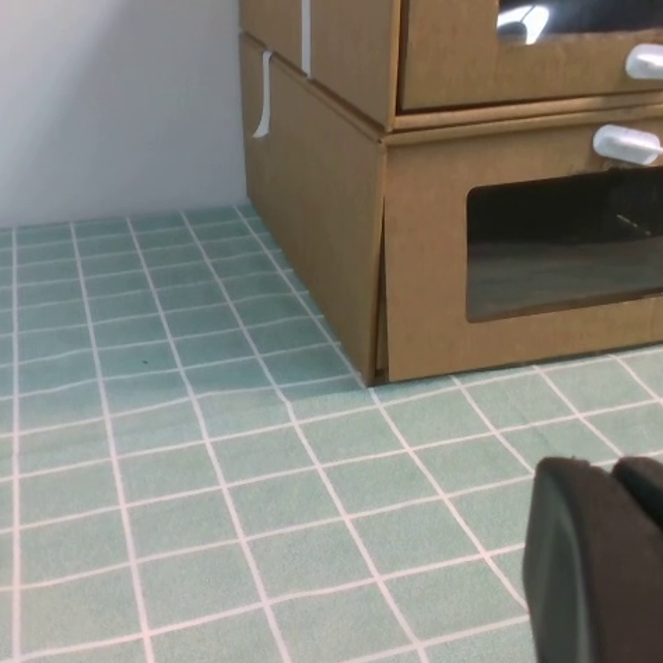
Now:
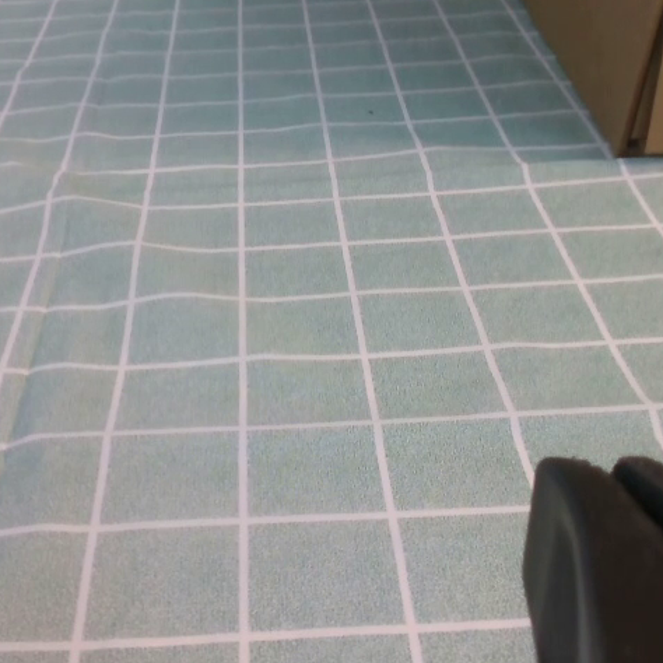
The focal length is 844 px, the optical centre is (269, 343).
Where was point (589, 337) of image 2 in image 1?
[359, 576]
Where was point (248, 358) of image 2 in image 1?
[22, 658]
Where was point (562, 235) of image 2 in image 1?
[327, 470]
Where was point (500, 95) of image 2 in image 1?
[262, 334]
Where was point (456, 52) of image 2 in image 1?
[221, 295]
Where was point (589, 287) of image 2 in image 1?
[355, 522]
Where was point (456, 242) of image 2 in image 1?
[232, 490]
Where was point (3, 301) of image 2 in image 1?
out of view
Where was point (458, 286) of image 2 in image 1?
[235, 538]
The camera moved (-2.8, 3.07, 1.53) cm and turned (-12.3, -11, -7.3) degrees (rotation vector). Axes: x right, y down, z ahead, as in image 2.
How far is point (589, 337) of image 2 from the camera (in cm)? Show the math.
Match in image 1: (359, 576)
Lens distortion: small
Corrected for the turn = (359, 576) rotated by (12.3, 11, 7.3) degrees = (503, 414)
Parallax in x = 503 − 589 = -86 px
Pixels from centre = 503 − 269 = 234 px
Depth = (focal length × move right − pixels from centre × move ahead) / parallax = (844 × (-2.8) − 234 × 1.53) / (-86) = (-2363.2 − 358.02) / (-86) = -2721.22 / (-86) = 31.6 cm
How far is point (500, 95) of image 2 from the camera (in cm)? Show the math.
Match in image 1: (262, 334)
Lens distortion: small
Corrected for the turn = (262, 334) rotated by (12.3, 11, 7.3) degrees = (441, 157)
Parallax in y = 157 − 95 = 62 px
Pixels from centre = 157 − 343 = -186 px
Depth = (focal length × move down − pixels from centre × move ahead) / parallax = (844 × 3.07 − (-186) × 1.53) / 62 = (2591.08 − (-284.58)) / 62 = 2875.66 / 62 = 46.4 cm
